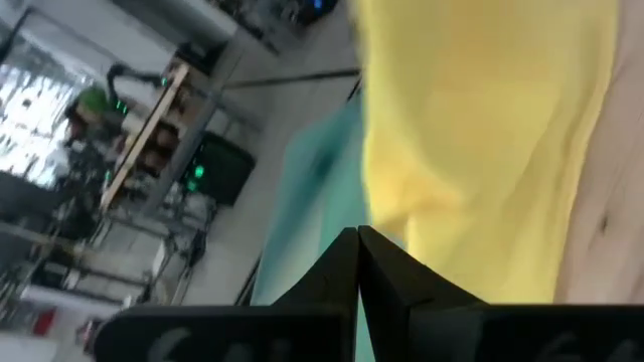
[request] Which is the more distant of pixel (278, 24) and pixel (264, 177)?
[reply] pixel (278, 24)
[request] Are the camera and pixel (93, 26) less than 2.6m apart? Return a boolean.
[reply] False
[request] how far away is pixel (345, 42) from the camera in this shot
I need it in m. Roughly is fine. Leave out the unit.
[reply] 2.6
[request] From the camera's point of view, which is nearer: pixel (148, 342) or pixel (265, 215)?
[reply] pixel (148, 342)
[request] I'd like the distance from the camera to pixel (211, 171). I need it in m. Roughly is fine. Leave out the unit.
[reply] 2.7
